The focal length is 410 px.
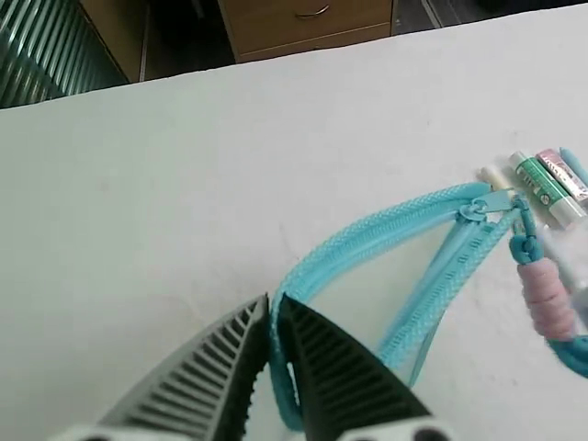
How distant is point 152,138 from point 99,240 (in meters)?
0.118

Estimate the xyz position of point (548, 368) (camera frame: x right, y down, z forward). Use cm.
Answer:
(17.6, 10.3, 28.9)

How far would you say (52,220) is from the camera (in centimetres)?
39.3

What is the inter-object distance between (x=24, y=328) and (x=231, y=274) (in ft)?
0.582

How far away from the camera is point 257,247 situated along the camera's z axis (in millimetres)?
356

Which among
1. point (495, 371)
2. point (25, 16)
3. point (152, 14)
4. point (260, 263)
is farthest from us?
point (152, 14)

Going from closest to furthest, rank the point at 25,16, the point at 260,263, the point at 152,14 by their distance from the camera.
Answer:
the point at 260,263, the point at 25,16, the point at 152,14

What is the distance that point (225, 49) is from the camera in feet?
5.178

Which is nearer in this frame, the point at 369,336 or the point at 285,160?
the point at 369,336

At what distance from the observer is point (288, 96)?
0.434 m

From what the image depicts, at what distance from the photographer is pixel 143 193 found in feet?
1.301

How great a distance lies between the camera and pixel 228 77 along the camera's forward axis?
455mm

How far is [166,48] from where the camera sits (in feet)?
4.884

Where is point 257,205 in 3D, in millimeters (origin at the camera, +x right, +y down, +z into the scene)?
(-34, -14, 377)

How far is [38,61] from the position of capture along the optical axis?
33.14 inches

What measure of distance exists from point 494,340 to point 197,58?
1553 millimetres

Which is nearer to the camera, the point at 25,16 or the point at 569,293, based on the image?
the point at 569,293

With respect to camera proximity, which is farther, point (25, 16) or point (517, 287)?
point (25, 16)

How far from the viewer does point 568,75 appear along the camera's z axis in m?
0.405

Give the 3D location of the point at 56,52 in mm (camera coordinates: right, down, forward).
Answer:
(-515, -362, 896)

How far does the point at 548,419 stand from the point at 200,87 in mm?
426

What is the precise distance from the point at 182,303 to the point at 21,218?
0.193 metres

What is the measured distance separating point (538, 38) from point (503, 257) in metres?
0.257
